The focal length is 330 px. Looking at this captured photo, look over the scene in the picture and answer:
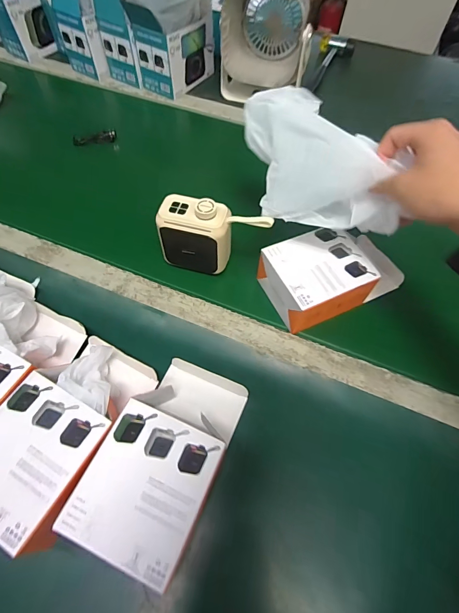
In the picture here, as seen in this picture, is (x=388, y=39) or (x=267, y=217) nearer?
(x=267, y=217)

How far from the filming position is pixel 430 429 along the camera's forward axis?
35.7cm

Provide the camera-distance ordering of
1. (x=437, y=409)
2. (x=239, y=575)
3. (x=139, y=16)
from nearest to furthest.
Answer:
(x=239, y=575)
(x=437, y=409)
(x=139, y=16)

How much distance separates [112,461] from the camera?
0.276 meters

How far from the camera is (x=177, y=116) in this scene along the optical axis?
0.735 meters

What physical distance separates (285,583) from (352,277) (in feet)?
1.039

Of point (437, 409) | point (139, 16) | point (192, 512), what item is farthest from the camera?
point (139, 16)

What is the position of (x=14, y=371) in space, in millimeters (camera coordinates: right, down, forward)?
(-203, 61, 314)

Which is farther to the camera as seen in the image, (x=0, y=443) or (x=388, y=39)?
(x=388, y=39)

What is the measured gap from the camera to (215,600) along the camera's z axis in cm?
29.6

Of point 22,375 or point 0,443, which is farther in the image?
point 22,375

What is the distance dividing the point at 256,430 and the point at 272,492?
0.062 metres

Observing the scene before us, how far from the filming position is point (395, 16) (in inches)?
72.06

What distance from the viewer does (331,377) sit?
1.272 ft

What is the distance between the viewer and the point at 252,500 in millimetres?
336

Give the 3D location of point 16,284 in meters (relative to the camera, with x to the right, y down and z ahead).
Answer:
(-0.272, -0.027, 0.423)

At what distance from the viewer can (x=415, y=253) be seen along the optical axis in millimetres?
443

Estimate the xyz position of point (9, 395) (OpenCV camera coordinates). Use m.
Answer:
(-0.200, 0.081, 0.302)

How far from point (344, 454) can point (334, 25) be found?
2587 millimetres

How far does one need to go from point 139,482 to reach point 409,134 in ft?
1.215

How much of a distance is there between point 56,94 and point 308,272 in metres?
0.817

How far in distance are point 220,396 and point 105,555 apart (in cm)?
16.8

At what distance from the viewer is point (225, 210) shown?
15.85 inches
